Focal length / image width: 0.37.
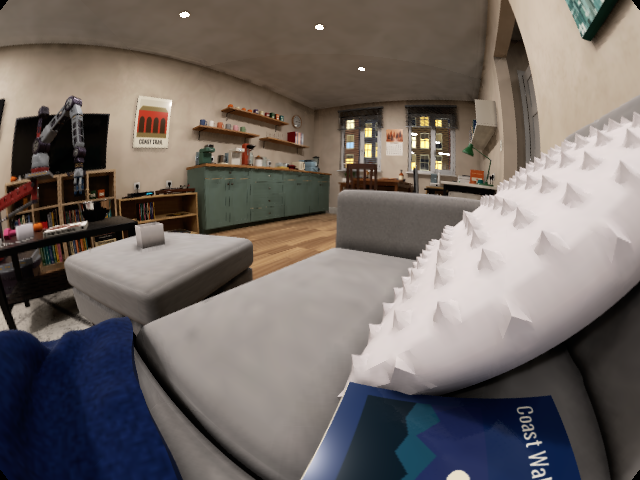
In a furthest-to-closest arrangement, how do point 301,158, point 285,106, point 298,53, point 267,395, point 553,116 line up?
point 301,158, point 285,106, point 298,53, point 553,116, point 267,395

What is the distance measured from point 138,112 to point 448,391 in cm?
337.9

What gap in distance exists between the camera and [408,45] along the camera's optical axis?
207.0 centimetres

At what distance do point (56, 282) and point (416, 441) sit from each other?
1.574 metres

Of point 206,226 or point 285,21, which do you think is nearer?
point 285,21

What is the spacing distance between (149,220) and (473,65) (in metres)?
4.473

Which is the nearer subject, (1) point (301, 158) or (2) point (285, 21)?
(2) point (285, 21)

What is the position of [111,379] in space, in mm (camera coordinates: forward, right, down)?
(134, -197, 132)

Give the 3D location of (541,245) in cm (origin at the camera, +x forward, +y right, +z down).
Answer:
(10.6, 14.4, 0.4)

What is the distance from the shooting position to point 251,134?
11.134 feet

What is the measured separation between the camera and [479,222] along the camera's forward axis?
226 mm

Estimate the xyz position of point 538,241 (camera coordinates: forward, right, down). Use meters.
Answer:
(0.111, 0.146, 0.001)

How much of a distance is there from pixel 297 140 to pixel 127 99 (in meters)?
3.205

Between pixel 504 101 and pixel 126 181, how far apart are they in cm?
412.1

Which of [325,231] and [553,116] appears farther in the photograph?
[325,231]

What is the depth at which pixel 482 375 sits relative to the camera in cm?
12.2

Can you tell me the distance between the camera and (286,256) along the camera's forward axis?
6.637 feet

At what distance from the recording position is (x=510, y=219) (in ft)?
0.531

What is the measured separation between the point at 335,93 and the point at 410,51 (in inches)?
79.49

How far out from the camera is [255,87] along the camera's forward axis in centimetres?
348.0

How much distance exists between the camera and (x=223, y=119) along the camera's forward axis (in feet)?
10.245

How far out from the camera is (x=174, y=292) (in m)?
0.479

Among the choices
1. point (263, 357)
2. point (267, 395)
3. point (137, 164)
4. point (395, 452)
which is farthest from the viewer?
point (137, 164)
